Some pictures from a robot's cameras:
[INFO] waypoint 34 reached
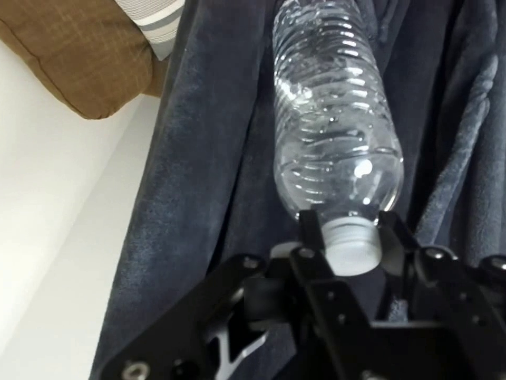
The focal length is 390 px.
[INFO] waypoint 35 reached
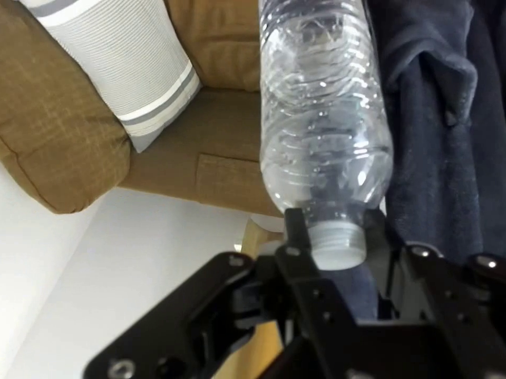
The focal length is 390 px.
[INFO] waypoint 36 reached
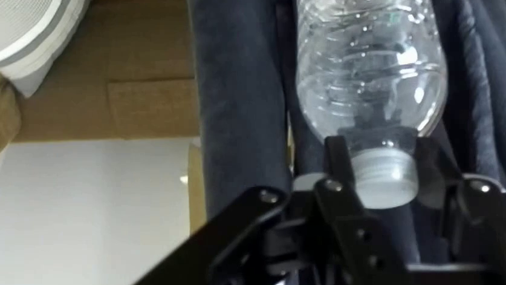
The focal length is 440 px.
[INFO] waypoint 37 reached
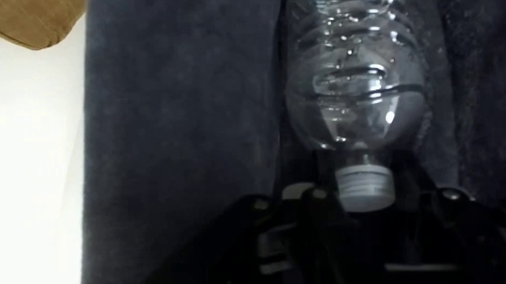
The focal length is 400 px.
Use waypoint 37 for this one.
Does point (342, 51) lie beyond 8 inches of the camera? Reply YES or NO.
NO
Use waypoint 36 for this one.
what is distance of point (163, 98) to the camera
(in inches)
From where the picture was taken, point (163, 98) is about 44.4 inches away.
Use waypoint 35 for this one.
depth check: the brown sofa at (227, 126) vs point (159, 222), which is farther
Comparing the brown sofa at (227, 126) with point (159, 222), the object at greater depth is point (159, 222).
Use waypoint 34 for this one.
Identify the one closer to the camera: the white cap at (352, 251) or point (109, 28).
Comparing the white cap at (352, 251) with point (109, 28), the nearer to the camera is the white cap at (352, 251).
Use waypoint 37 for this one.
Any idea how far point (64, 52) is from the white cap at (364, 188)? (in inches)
distance from point (64, 52) to the white cap at (364, 188) is roughly 56.8 inches
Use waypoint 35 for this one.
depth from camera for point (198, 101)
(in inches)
The z-distance from the camera to point (198, 101) is 51.1 inches.
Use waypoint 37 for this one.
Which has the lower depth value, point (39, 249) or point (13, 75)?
Between point (39, 249) and point (13, 75), the one closer to the camera is point (13, 75).
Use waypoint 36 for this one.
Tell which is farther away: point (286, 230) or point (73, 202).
Of the two, point (286, 230) and point (73, 202), the farther is point (73, 202).
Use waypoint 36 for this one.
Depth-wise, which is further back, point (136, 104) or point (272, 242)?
Depth comparison of point (136, 104) and point (272, 242): the farther is point (136, 104).
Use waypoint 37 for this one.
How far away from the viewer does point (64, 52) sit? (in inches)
The distance from the camera to point (64, 52) is 54.6 inches.
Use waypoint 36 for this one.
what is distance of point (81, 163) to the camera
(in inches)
The distance from the camera to point (81, 163) is 63.0 inches.
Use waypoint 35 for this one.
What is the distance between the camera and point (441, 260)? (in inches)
Point (441, 260) has a depth from the camera of 4.7 inches.
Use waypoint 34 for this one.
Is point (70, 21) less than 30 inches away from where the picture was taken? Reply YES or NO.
NO
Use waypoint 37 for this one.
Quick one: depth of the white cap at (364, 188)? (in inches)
The white cap at (364, 188) has a depth from the camera of 5.8 inches.
